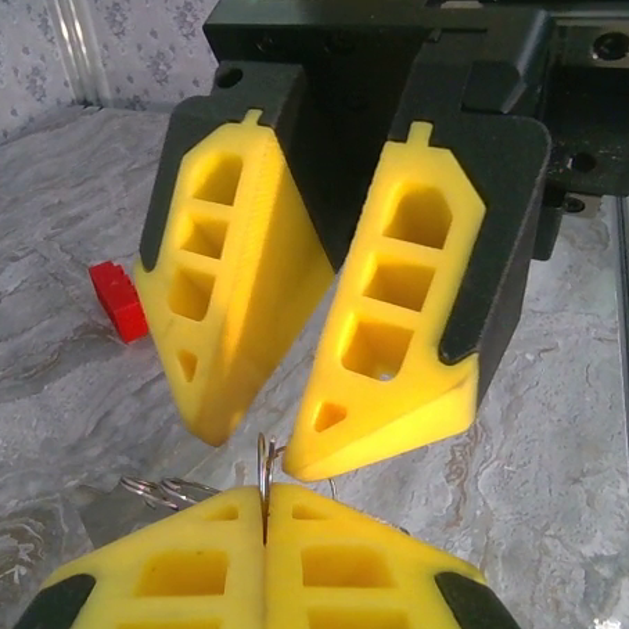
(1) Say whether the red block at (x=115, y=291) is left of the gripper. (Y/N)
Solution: Y.
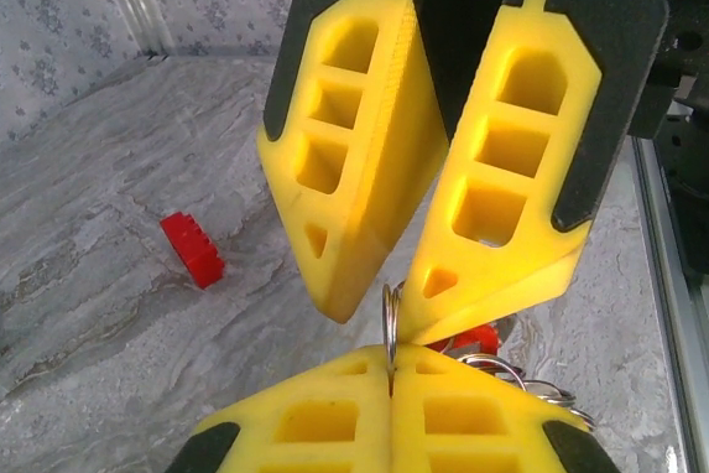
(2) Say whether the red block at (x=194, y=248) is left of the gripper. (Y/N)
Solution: Y.
